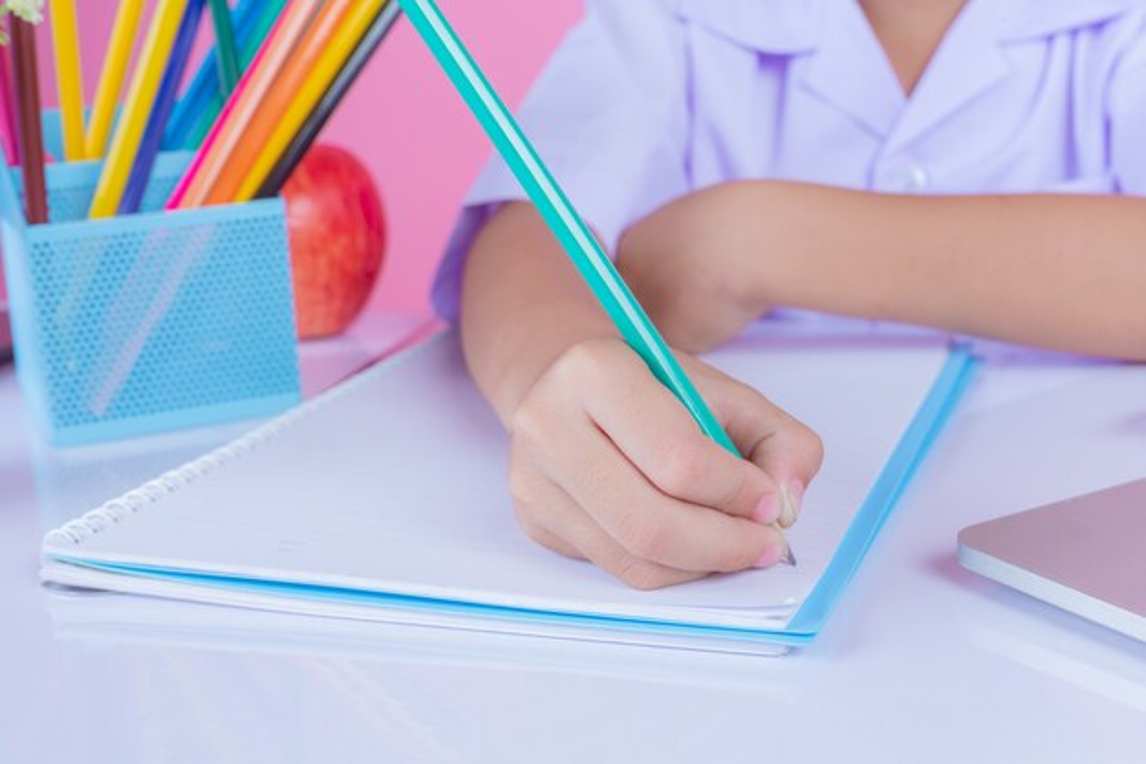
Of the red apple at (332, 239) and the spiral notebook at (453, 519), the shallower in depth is the spiral notebook.
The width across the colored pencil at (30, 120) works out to 7 millimetres.
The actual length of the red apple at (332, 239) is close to 75 millimetres.
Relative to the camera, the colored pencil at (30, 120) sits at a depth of 812 millimetres.
